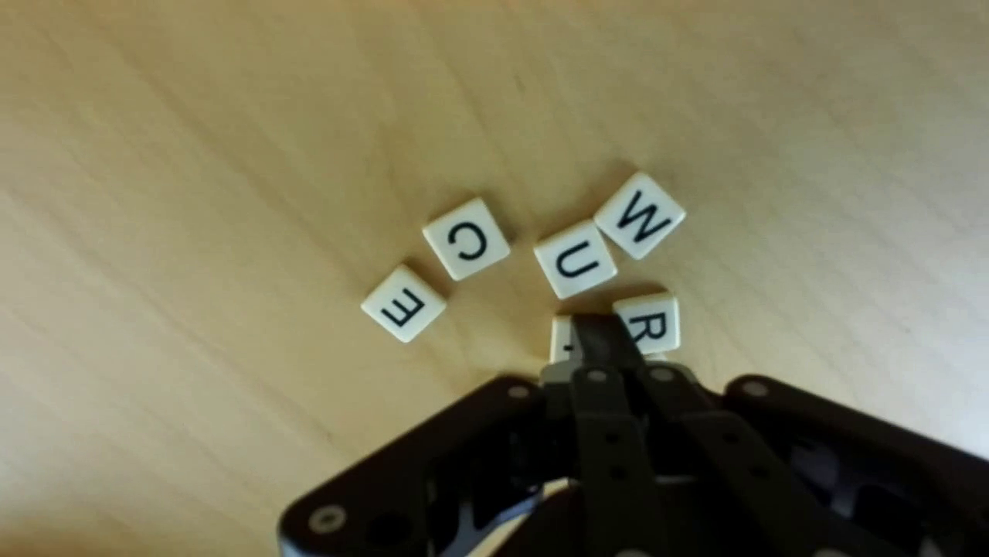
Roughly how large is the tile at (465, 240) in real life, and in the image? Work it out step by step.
Real span: about 1.9 cm
Edge pixels: (438, 255), (496, 224)
Apparent span = sqrt((496 - 438)^2 + (255 - 224)^2) = 66 px
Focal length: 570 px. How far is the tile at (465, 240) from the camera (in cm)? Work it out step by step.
Distance = focal length * real span / apparent span = 570 * 1.9 / 66 = 16.4 cm
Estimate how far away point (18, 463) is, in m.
0.191
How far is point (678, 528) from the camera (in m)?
0.085
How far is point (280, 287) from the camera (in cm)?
16.6
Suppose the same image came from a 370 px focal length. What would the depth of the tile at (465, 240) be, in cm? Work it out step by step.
Distance = focal length * real span / apparent span = 370 * 1.9 / 66 = 10.7 cm
